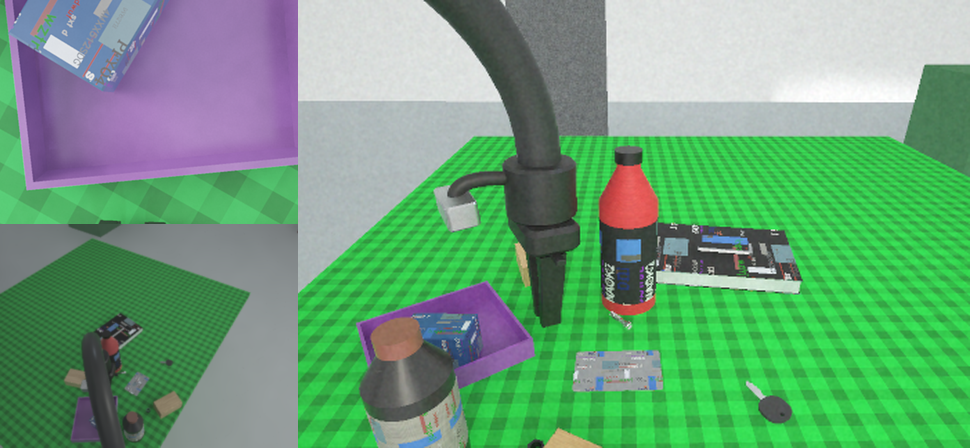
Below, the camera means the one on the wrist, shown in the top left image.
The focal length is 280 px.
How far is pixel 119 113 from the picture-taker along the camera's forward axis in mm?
141

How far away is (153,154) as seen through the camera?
0.143 m

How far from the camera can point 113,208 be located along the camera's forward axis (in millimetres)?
147

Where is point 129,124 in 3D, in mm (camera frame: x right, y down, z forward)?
(-10, 6, 142)

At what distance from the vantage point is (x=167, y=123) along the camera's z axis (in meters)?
0.142

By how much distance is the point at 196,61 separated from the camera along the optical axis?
0.141 m

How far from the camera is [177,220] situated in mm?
149

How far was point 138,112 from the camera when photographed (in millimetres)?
141

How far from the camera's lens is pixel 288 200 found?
0.150m

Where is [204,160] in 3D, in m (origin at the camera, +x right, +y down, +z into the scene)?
(0.026, 0.023, 0.133)

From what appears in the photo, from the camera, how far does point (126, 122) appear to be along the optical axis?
0.464ft
